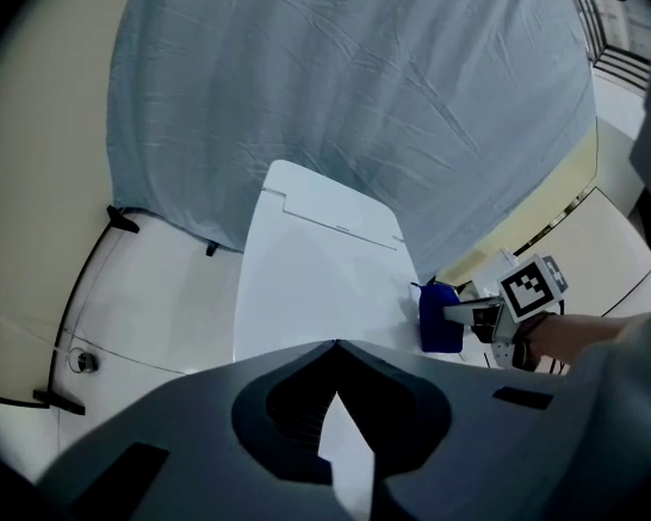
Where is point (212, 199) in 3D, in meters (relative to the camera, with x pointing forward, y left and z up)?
(0.604, 0.430, 0.222)

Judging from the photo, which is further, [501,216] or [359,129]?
[501,216]

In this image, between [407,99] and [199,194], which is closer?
[407,99]

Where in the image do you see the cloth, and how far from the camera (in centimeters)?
(438, 320), 29.3 centimeters

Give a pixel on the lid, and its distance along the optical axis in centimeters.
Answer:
(305, 290), 26.4 centimeters

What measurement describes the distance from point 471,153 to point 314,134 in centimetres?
60.6

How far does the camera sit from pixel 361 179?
0.582 metres

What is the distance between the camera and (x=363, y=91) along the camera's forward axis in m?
0.362

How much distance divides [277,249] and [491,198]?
1087 millimetres

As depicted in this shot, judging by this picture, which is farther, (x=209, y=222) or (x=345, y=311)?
(x=209, y=222)

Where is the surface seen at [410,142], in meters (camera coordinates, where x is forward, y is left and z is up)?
(0.478, -0.276, 0.387)

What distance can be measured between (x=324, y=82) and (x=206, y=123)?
36.7 centimetres

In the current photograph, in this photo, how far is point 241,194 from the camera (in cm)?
59.0

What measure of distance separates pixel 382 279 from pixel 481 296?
47.72 inches

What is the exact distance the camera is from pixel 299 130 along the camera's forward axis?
449 mm

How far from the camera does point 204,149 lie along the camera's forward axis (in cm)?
46.5

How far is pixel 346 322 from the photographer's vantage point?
0.879ft

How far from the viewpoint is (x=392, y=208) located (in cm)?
69.8

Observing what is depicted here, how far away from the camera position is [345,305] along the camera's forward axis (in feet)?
0.929
